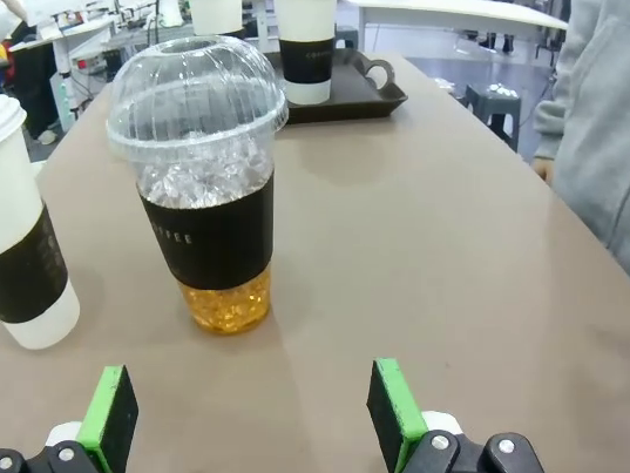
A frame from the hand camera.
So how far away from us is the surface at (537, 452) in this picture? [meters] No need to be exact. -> Depth: 0.20 meters.
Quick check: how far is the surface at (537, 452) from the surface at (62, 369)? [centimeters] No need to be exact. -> That's roughly 30 centimeters.
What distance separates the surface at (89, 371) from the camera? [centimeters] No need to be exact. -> 24 centimeters or so.
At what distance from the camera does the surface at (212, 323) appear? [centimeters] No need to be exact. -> It's 26 centimeters away.
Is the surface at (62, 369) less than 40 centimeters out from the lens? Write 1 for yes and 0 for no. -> 1
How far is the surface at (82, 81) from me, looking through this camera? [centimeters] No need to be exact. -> 254 centimeters from the camera.
